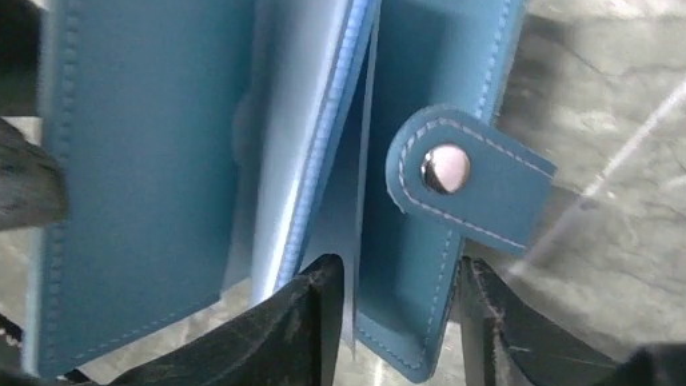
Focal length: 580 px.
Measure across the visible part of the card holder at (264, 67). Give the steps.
Real size ≈ 9.5 cm
Edges: (44, 124), (534, 153)
Apparent size = √((534 − 44)² + (153 − 124)²) = 491 px
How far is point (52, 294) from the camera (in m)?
0.116
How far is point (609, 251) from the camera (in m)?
0.149
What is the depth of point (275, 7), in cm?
13.9
